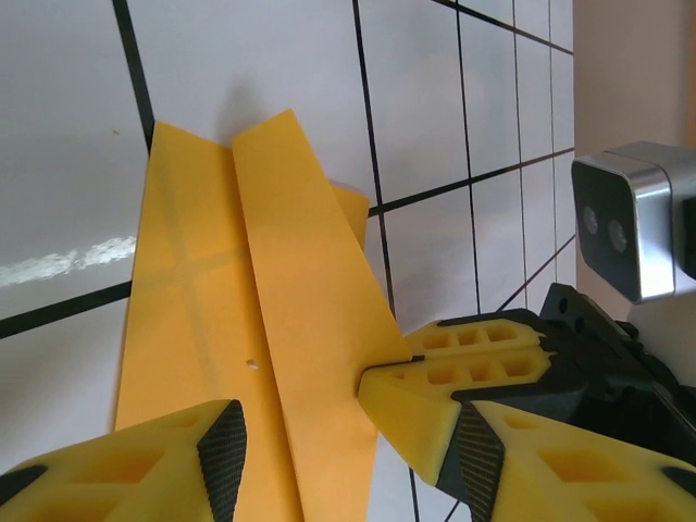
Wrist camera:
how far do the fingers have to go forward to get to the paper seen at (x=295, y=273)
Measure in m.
0.054
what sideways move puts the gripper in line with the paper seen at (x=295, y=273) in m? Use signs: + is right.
-0.018
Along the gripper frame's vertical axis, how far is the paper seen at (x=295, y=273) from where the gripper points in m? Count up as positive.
0.007
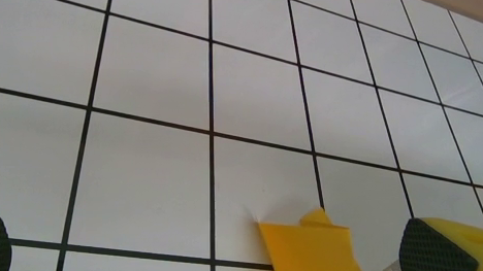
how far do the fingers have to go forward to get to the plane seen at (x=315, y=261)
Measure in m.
0.132
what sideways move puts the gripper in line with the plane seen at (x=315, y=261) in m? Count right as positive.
0.079
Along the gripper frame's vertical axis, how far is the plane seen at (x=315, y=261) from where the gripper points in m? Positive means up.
-0.163
